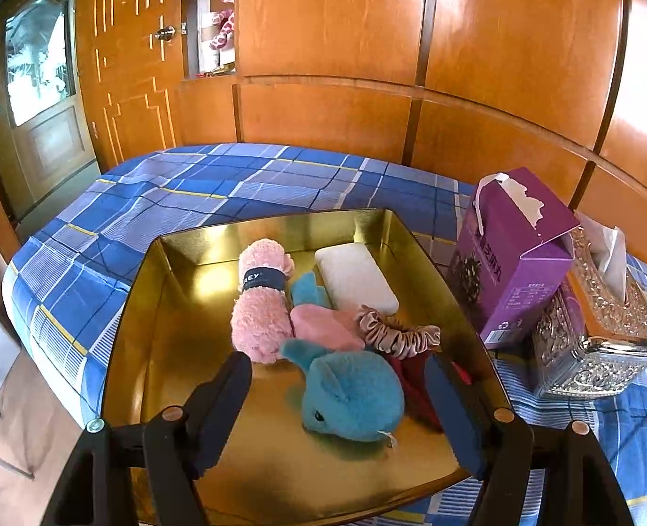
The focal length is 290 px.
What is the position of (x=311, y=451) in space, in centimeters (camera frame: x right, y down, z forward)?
(-1.0, 13.3, 17.4)

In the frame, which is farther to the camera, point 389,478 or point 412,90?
point 412,90

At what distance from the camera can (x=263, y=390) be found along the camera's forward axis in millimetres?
210

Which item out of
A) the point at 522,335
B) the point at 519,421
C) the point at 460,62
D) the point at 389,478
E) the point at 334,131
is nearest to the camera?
the point at 519,421

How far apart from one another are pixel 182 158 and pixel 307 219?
17.61 inches

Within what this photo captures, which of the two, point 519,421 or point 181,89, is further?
point 181,89

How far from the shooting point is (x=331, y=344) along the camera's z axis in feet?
0.63

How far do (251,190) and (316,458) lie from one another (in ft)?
1.26

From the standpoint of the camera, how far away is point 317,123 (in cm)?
54.2

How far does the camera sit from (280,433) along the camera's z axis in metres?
0.18

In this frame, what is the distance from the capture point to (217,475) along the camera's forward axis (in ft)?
0.51

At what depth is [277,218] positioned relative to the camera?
302 millimetres

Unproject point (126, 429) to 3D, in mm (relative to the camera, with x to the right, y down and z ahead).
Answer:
(-63, 51, 63)

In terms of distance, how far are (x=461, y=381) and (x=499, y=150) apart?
0.52 metres

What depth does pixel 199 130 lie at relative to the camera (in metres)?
0.64

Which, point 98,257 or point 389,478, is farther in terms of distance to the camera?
point 98,257

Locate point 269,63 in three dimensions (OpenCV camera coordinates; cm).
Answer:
(-11.4, -40.7, 47.8)

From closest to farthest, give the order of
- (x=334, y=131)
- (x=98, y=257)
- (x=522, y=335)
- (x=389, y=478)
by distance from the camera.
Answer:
(x=389, y=478)
(x=522, y=335)
(x=98, y=257)
(x=334, y=131)

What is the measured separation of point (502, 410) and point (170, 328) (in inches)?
10.91

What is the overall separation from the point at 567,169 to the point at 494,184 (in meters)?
0.41

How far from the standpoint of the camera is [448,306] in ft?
0.72

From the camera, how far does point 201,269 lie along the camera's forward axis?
1.018ft

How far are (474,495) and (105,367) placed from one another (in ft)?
1.10
